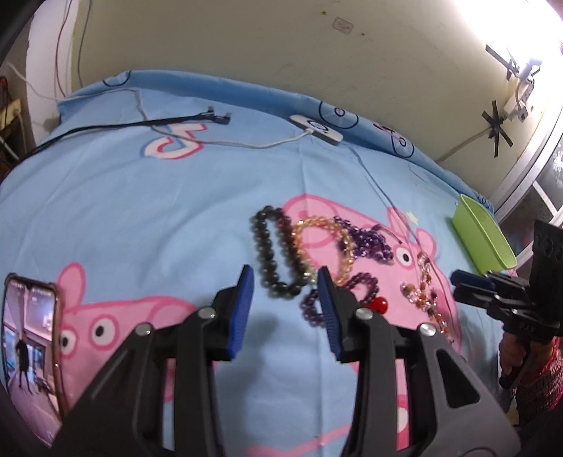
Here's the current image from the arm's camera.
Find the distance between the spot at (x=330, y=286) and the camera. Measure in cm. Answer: 9.7
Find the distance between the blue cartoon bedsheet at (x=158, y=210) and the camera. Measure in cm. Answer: 15.4
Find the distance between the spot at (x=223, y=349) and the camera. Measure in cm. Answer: 6.4
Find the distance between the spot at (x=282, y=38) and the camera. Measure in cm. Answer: 26.8
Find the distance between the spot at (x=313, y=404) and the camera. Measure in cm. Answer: 9.9
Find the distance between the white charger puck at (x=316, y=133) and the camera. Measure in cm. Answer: 33.7
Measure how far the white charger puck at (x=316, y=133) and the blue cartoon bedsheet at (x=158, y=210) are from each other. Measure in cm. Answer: 27.7
